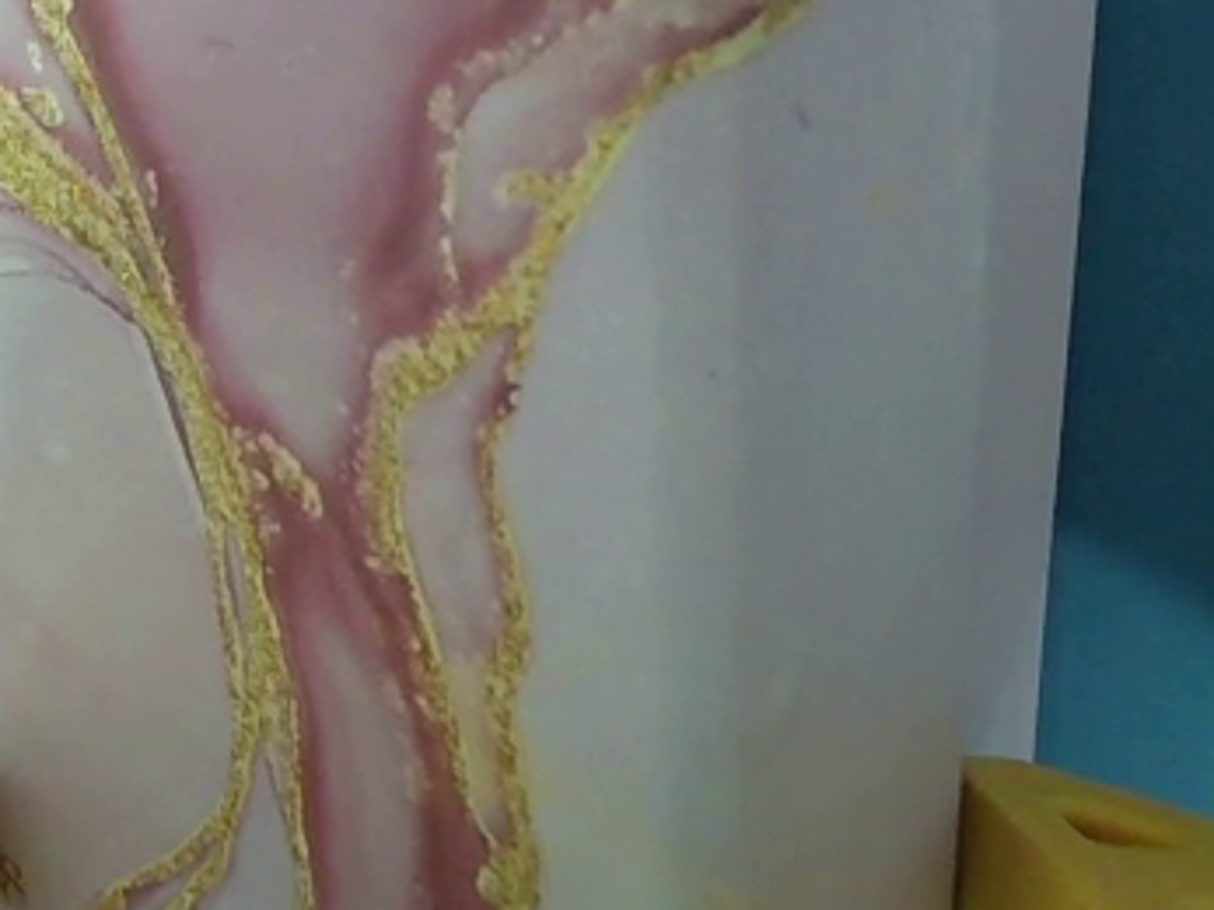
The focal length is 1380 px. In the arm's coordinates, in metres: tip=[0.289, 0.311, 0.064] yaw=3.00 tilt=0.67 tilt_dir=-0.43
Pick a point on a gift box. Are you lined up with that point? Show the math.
Gift box: pixel (215, 145)
Going straight down, the gripper lands at: (453, 824)
Gap right in the image ≈ 0.005 m (as if seen from straight overhead; perspective puts the point's pixel left of the landing spot)
Gap up in the image ≈ 0.049 m
Image right, in the arm's axes = (cos(yaw), sin(yaw)) = (cos(3.00), sin(3.00)) = (-0.990, 0.141)
Image up, in the arm's axes = (-sin(yaw), cos(yaw)) = (-0.141, -0.990)
Move = gap right × image right + gap up × image up = 0.005 × (-0.990, 0.141) + 0.049 × (-0.141, -0.990) = (-0.012, -0.048) m
New position = tip + move = (0.289, 0.311) + (-0.012, -0.048) = (0.277, 0.263) m
Distance to move = √((-0.012)² + (-0.048)²) = 0.049 m
Lined up (within 0.02 m)? 0.049 ≥ 0.02, so no
